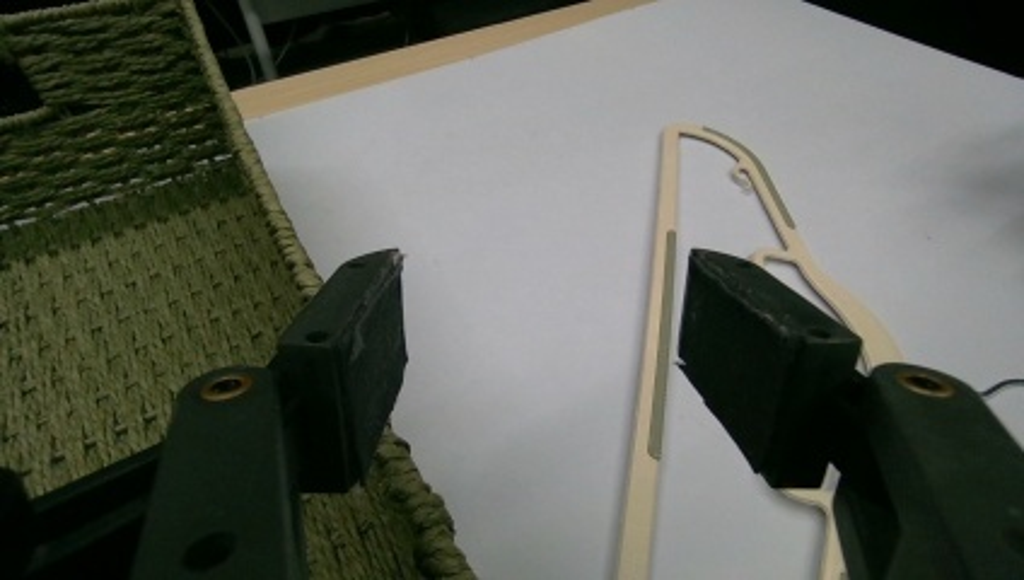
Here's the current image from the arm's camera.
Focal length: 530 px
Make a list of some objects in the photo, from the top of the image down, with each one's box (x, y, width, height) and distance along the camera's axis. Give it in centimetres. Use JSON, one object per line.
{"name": "green woven basket", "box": [0, 0, 473, 580], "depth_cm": 31.8}
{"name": "beige plastic clothes hanger", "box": [618, 123, 285, 457], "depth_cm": 27.6}

